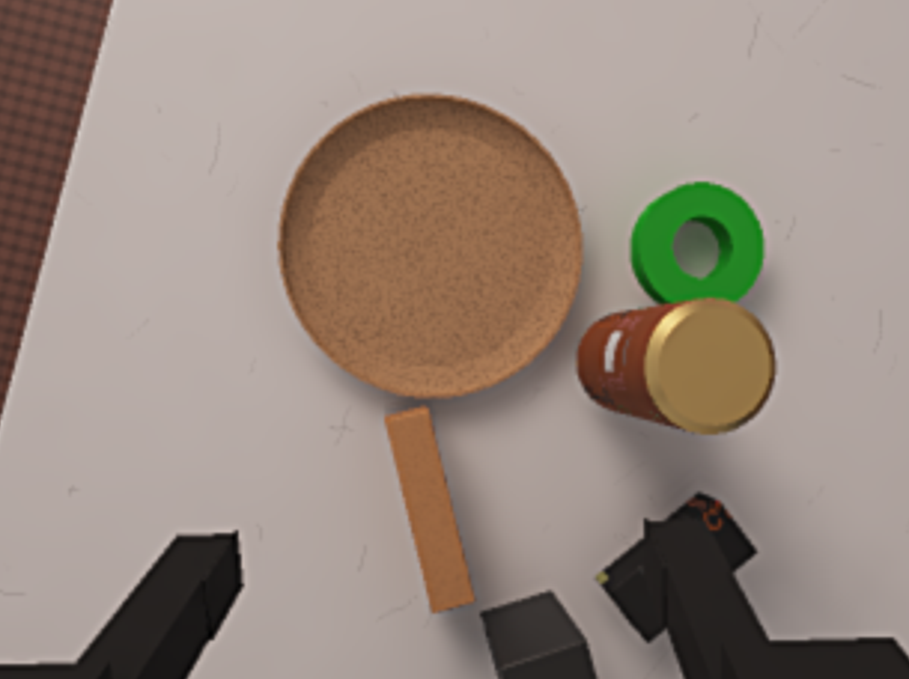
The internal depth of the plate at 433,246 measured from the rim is 0.9 centimetres.
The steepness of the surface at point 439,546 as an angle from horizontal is 0°.
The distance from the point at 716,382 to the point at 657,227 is 13.8 centimetres.
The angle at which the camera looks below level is 85°.
